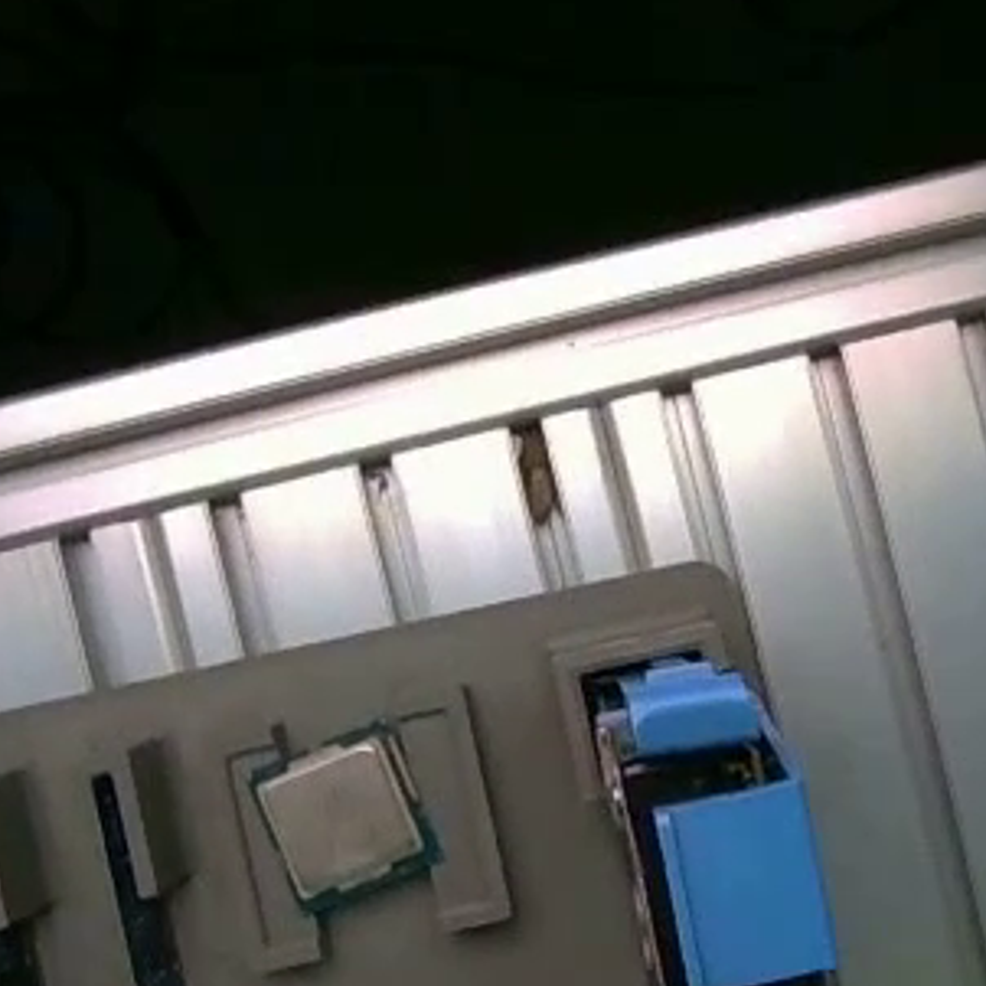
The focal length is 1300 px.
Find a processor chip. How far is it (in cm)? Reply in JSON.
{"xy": [341, 811], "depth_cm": 31.1}
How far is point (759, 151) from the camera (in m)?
1.148
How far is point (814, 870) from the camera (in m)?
0.177
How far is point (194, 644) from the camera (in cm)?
33.0
